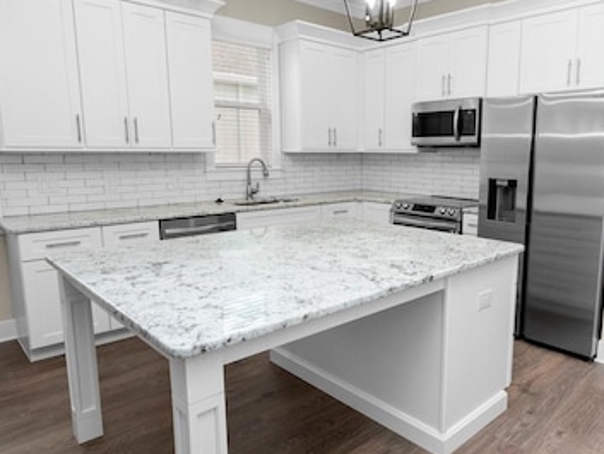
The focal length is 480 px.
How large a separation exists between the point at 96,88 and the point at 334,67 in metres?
2.19

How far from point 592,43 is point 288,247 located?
263cm

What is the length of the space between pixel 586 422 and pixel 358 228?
1574 millimetres

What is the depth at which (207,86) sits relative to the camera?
4.11m

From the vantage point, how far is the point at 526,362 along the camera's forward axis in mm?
2942

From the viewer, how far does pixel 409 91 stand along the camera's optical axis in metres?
4.54

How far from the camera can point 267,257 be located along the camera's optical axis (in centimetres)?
214

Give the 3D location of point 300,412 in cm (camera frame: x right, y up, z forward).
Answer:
(1, -97, 255)

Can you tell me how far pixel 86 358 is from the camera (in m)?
2.34

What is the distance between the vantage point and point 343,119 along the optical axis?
496 centimetres

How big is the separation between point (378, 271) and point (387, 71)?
3.46 metres

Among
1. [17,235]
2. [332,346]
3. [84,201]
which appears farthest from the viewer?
[84,201]

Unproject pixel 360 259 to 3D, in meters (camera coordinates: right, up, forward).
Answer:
(0.26, -0.14, 2.02)

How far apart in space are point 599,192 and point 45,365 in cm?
362

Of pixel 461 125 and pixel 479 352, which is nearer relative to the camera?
pixel 479 352

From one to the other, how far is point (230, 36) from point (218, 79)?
1.30 ft

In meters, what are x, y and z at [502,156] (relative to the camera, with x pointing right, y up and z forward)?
(1.46, 0.51, 3.30)

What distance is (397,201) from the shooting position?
4325 mm

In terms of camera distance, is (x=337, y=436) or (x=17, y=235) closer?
(x=337, y=436)

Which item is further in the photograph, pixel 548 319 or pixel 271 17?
pixel 271 17

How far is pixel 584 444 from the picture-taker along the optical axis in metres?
2.08

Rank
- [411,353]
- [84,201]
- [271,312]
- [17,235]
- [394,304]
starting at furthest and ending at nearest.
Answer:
[84,201] → [17,235] → [411,353] → [394,304] → [271,312]

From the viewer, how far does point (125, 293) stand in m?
1.68
